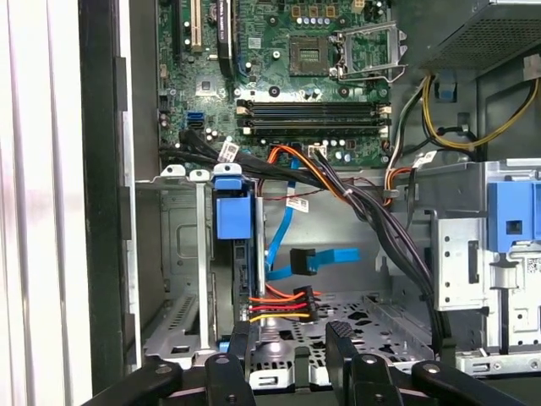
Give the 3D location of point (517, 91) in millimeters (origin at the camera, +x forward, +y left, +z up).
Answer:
(322, -242, 113)

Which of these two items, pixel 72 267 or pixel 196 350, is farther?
pixel 72 267

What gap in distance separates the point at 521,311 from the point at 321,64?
28.4 cm

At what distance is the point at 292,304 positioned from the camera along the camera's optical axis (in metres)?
0.227

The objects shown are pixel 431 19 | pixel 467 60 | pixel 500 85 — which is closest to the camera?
pixel 431 19

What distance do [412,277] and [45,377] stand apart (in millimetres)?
396

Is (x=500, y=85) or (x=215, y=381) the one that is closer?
(x=215, y=381)

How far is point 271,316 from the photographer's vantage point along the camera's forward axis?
0.724ft

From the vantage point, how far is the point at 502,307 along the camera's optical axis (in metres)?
0.225

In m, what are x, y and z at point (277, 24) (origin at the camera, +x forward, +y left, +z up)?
(0.356, -0.009, 0.196)

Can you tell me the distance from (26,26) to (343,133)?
1.176 ft

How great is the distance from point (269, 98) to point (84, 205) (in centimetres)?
22.7

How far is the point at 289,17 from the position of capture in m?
0.356

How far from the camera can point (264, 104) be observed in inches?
13.76

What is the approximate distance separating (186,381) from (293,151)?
24.4 cm

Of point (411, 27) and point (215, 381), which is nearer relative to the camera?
point (215, 381)

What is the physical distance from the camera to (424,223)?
0.302 m

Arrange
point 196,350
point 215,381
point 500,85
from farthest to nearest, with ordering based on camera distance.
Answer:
1. point 500,85
2. point 196,350
3. point 215,381

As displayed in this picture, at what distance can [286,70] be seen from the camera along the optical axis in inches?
14.06

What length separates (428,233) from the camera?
0.300m

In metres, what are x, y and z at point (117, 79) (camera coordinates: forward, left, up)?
(0.197, 0.090, 0.076)

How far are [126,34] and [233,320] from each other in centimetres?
19.1

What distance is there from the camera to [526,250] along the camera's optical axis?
223 millimetres
